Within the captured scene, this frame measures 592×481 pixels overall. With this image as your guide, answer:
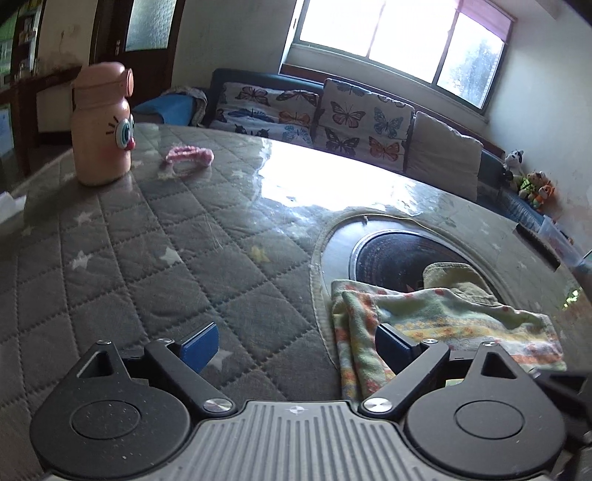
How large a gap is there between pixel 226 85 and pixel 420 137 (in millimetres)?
1300

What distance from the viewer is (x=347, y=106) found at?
1.481 meters

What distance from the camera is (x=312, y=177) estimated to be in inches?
16.02

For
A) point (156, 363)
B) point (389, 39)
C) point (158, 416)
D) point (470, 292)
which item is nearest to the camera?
point (158, 416)

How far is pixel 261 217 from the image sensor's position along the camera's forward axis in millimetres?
294

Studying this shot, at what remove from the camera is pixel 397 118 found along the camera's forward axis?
150.3cm

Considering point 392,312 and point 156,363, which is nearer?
point 156,363

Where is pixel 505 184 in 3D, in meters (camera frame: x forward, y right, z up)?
(1.680, 1.663, 0.601)

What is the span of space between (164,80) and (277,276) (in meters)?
2.091

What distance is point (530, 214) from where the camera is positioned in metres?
1.380

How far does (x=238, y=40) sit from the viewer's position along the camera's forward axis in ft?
4.518

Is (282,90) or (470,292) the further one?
(282,90)

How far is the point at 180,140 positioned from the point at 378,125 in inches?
57.23

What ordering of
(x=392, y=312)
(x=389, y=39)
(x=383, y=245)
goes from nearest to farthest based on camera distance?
(x=392, y=312)
(x=383, y=245)
(x=389, y=39)

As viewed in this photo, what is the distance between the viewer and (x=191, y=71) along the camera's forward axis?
4.889ft

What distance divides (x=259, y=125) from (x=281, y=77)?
0.444 meters

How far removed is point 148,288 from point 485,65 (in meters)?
3.347

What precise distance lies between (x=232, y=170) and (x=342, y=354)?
0.968 ft

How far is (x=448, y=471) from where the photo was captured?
35mm

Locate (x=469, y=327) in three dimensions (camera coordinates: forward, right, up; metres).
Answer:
(0.209, 0.155, -0.061)

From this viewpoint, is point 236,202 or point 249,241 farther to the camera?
point 236,202

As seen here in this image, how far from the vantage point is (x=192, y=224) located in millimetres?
260

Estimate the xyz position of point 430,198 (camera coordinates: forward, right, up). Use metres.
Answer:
(0.479, 0.254, 0.117)
